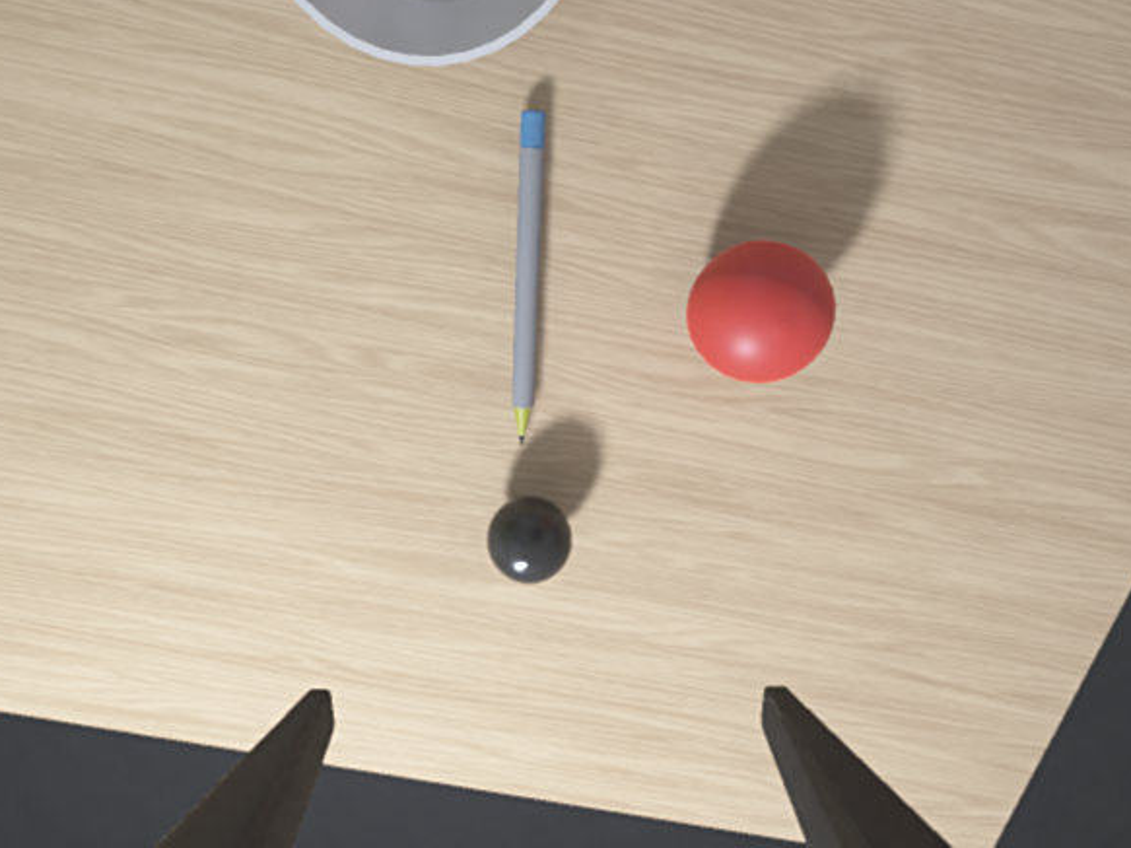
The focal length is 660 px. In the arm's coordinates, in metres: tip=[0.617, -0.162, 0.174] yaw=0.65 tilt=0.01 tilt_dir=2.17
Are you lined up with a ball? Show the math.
Ball: pixel (529, 539)
Spot straight below the gripper: (542, 397)
Error right in the image: about -0.006 m
Error up in the image: about -0.053 m
Image right, in the arm's axes = (cos(yaw), sin(yaw)) = (cos(0.65), sin(0.65)) = (0.796, 0.605)
Image up, in the arm's axes = (-sin(yaw), cos(yaw)) = (-0.605, 0.796)
Move = error right * image right + error up * image up = -0.006 * (0.796, 0.605) + (-0.053) * (-0.605, 0.796) = (0.027, -0.046) m
Goal = tip + move = (0.617, -0.162) + (0.027, -0.046) = (0.644, -0.208) m
Length of the move = sqrt(0.027^2 + (-0.046)^2) = 0.053 m
Lined up (within 0.02 m)? 0.053 >= 0.02, so no
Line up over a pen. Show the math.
Pen: pixel (527, 263)
Spot straight below the gripper: (542, 397)
Error right in the image: about -0.006 m
Error up in the image: about 0.063 m
Image right, in the arm's axes = (cos(yaw), sin(yaw)) = (cos(0.65), sin(0.65)) = (0.796, 0.605)
Image up, in the arm's axes = (-sin(yaw), cos(yaw)) = (-0.605, 0.796)
Move = error right * image right + error up * image up = -0.006 * (0.796, 0.605) + 0.063 * (-0.605, 0.796) = (-0.043, 0.047) m
Goal = tip + move = (0.617, -0.162) + (-0.043, 0.047) = (0.574, -0.115) m
Length of the move = sqrt((-0.043)^2 + 0.047^2) = 0.064 m
Lined up before the move (within 0.02 m)? 0.064 >= 0.02, so no
